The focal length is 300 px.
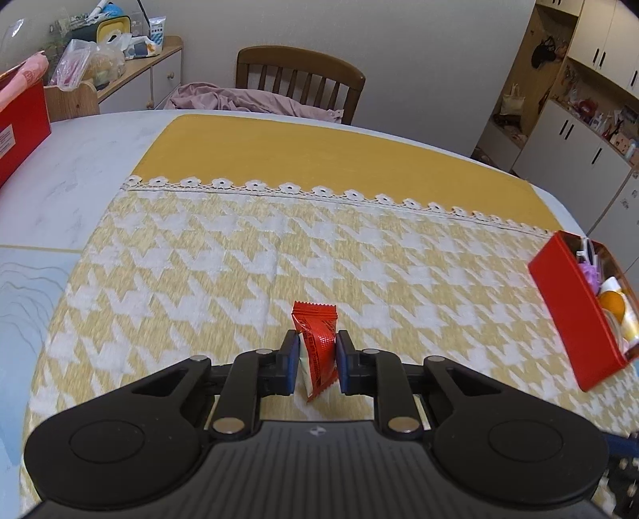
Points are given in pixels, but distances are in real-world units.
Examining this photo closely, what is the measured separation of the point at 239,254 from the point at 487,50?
51.04 inches

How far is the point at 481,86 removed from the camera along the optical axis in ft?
3.159

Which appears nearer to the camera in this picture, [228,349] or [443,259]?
[228,349]

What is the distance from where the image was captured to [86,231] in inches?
8.65

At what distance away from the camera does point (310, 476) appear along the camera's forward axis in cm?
4.6

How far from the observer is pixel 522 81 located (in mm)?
2018

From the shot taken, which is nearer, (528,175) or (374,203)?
(374,203)

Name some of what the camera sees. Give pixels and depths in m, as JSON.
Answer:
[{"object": "red snack packet", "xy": [317, 339], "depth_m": 0.140}, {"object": "wooden chair", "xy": [301, 61], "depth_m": 0.816}, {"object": "cluttered side cabinet", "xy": [131, 52], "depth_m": 0.562}]

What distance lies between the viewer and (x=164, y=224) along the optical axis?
0.790ft

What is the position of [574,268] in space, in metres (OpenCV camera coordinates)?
(0.282, 0.002, 0.237)

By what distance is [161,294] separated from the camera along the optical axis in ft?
0.648

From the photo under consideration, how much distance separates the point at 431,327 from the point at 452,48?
3.838 ft

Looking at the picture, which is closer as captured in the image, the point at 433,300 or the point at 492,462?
the point at 492,462

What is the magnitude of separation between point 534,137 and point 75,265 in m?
2.889

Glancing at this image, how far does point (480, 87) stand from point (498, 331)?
4.004ft

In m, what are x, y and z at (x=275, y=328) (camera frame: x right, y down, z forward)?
(-0.029, 0.043, 0.201)

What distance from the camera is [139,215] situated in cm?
24.2

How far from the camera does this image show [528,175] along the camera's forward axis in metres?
2.017
